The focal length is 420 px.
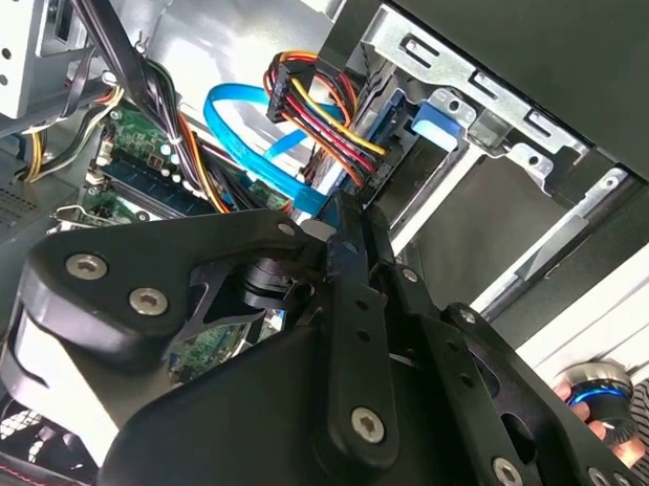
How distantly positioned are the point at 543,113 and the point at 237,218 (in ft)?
0.329

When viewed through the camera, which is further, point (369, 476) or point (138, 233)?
point (138, 233)

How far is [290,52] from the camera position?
15.9cm

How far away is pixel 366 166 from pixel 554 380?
37.7 centimetres

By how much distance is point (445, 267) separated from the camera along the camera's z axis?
0.265 m

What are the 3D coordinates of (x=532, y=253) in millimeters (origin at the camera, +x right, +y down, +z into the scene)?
(80, 4, 159)

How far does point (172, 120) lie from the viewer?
0.792 ft

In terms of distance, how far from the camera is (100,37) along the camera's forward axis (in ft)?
0.578

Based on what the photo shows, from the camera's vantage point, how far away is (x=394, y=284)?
12.2cm

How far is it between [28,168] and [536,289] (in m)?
0.354

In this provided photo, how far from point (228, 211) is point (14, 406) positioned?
0.238m

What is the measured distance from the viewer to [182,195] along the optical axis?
318 millimetres

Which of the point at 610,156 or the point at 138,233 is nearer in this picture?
the point at 138,233

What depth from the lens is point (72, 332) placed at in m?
0.068

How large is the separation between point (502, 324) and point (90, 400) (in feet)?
0.494

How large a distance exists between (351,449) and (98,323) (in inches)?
1.74

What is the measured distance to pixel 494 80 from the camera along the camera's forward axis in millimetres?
126

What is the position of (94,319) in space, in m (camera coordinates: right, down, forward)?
(-0.037, 0.012, 0.066)

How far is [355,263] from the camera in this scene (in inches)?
4.59

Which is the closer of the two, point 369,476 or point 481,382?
point 369,476

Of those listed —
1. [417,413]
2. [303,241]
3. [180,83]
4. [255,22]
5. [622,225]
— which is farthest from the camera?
[180,83]

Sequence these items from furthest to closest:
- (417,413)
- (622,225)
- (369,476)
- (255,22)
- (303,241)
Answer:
1. (255,22)
2. (622,225)
3. (303,241)
4. (417,413)
5. (369,476)

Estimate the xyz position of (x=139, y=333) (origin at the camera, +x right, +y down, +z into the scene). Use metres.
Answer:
(-0.030, 0.015, 0.067)
